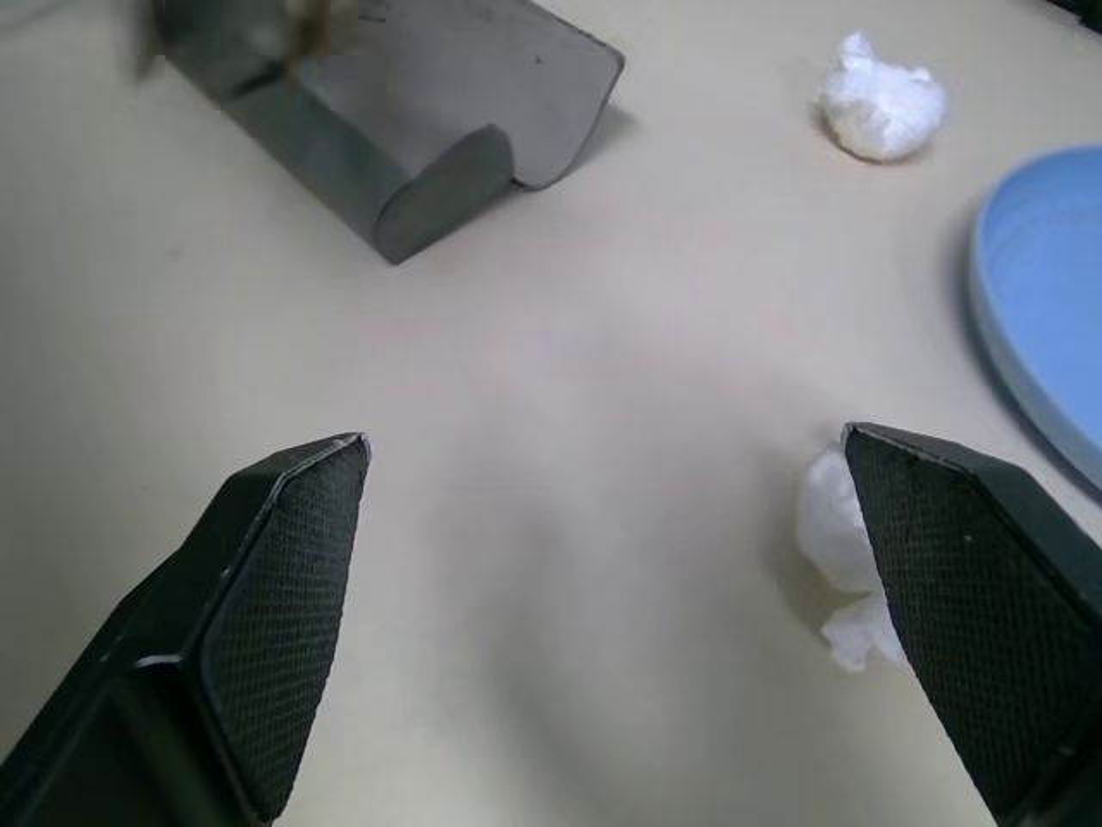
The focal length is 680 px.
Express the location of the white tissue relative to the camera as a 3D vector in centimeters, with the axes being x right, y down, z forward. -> 13.3, -11.7, 26.5
